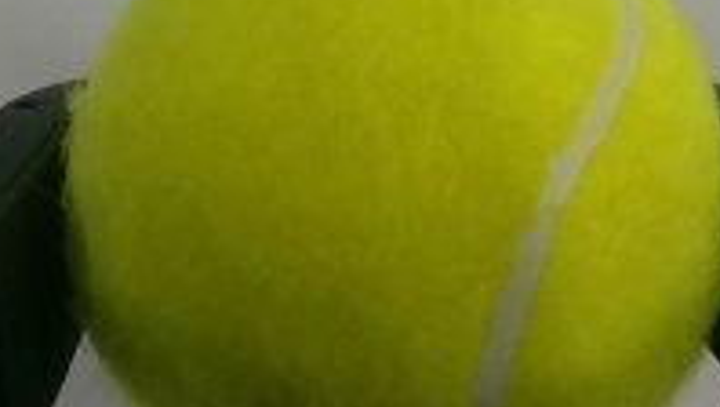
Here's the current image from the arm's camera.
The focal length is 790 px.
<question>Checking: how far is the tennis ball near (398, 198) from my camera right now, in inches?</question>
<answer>2.4</answer>
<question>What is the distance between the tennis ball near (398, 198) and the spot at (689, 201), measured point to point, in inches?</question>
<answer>1.1</answer>
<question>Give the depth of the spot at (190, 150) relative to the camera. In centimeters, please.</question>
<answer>6.5</answer>
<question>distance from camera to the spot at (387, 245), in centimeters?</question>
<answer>6.2</answer>
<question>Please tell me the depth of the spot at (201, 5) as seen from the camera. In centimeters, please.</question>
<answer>6.9</answer>
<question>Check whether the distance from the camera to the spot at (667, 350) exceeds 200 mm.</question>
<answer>No.</answer>
